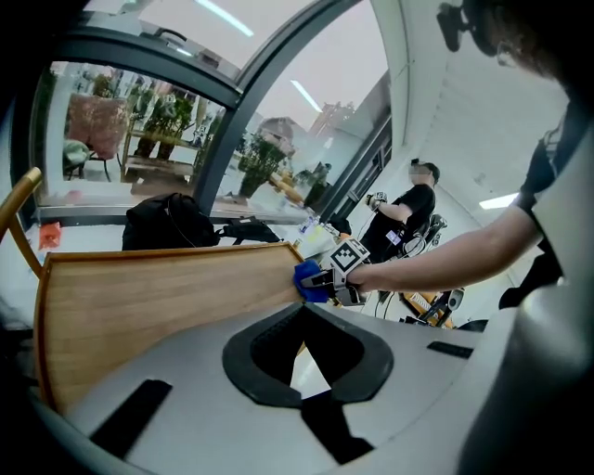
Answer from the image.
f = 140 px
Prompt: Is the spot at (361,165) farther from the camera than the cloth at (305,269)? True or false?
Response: True

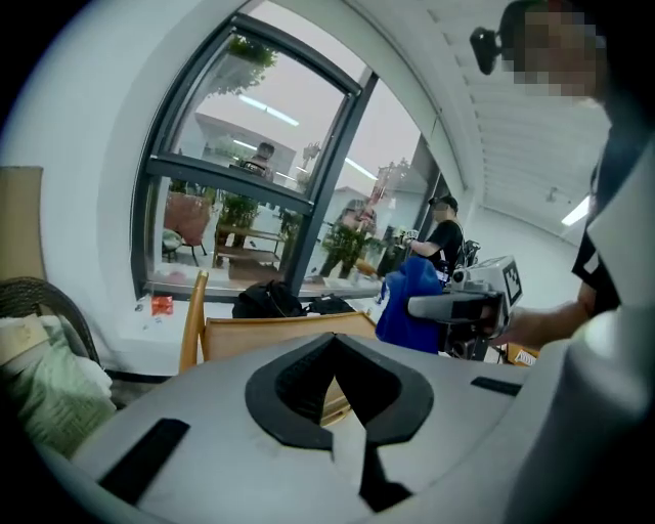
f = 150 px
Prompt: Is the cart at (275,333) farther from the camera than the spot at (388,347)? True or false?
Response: True

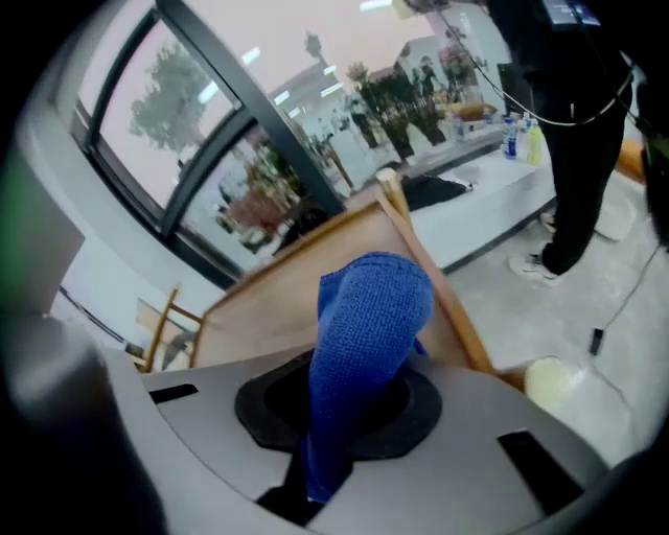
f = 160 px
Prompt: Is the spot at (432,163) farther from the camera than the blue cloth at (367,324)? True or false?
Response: True

